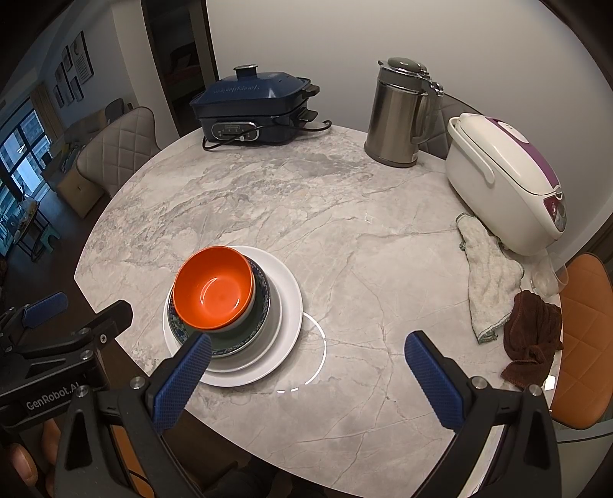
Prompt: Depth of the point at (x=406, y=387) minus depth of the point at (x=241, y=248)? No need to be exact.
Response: -0.10 meters.

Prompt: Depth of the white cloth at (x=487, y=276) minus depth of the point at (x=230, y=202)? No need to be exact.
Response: -0.14 meters.

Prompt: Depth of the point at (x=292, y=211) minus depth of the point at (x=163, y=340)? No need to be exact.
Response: 0.13 meters.

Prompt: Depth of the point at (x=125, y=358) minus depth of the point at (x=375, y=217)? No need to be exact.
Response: 0.61 meters.

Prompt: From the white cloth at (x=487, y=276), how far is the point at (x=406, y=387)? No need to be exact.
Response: 0.25 meters.

